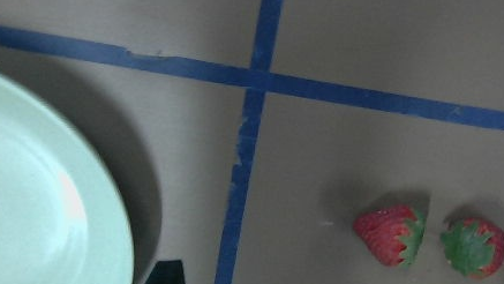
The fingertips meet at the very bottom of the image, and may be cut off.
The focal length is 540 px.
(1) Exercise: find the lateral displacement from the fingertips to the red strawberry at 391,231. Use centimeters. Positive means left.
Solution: -2.8
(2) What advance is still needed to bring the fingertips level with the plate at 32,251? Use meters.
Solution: 0.117
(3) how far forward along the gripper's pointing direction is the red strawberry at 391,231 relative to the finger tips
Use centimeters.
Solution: 10.3
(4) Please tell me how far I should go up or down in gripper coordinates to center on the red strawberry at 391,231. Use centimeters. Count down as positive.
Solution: 2.6
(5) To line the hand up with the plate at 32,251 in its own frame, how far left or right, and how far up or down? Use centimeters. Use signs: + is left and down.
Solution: [16.0, 4.5]
